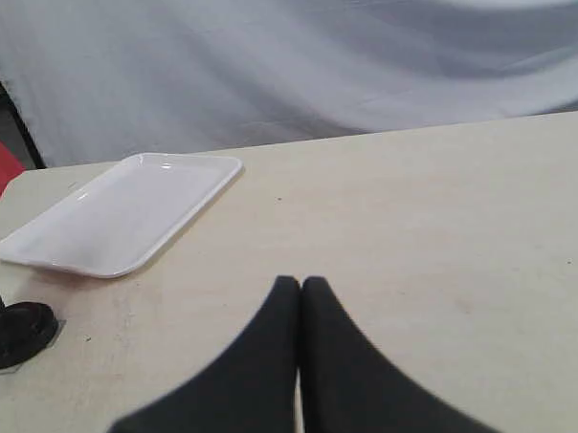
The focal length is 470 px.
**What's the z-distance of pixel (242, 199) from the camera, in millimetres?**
591 mm

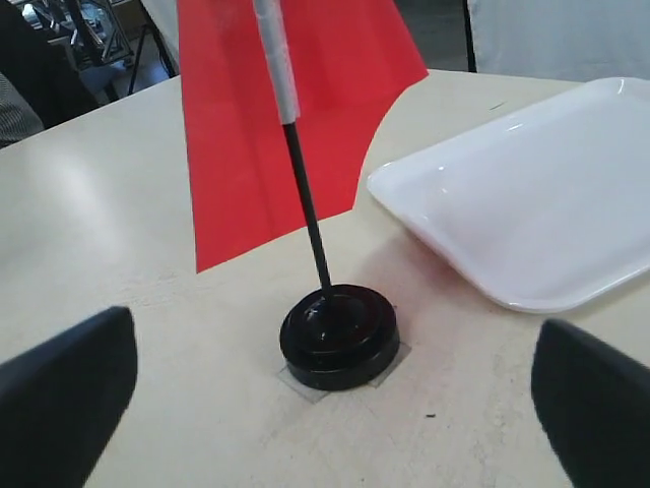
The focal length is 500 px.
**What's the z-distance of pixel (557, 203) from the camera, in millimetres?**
347 mm

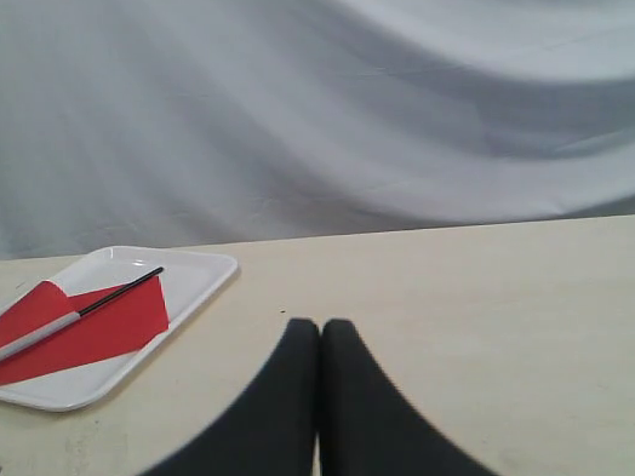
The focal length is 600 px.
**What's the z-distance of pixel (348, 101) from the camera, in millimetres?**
1117 mm

